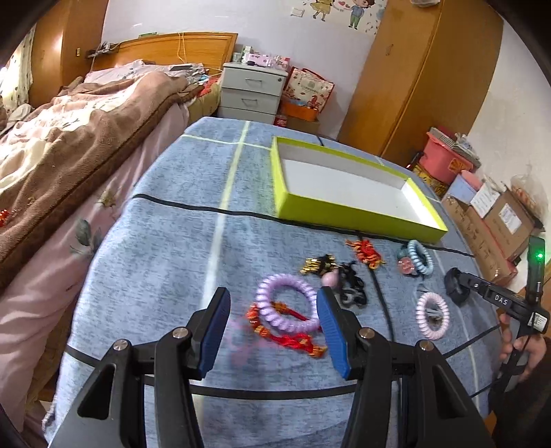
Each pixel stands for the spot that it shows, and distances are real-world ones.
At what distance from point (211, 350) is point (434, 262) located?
309 millimetres

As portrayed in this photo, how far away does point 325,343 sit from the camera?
14.2 cm

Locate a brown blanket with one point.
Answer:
(69, 138)

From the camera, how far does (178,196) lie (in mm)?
204

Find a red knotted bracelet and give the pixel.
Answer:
(293,343)

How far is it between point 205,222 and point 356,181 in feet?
0.83

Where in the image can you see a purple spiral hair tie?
[287, 303]

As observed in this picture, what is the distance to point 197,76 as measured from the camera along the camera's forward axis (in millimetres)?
1061

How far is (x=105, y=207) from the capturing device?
1.107ft

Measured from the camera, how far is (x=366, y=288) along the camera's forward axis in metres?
0.18

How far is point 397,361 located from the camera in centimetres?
6.1

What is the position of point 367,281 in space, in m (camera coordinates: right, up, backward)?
(0.094, -0.043, -0.191)

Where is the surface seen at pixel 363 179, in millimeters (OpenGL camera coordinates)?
(158, 101, -334)

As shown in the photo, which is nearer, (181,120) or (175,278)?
(175,278)

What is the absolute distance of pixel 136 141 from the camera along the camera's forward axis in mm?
434

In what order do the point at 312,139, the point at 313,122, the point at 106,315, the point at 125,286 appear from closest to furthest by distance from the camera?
the point at 106,315 < the point at 125,286 < the point at 312,139 < the point at 313,122

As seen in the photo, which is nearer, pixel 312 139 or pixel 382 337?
pixel 382 337

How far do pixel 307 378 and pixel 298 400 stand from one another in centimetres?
1.8

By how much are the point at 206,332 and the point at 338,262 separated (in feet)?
0.50

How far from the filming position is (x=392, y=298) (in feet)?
0.59
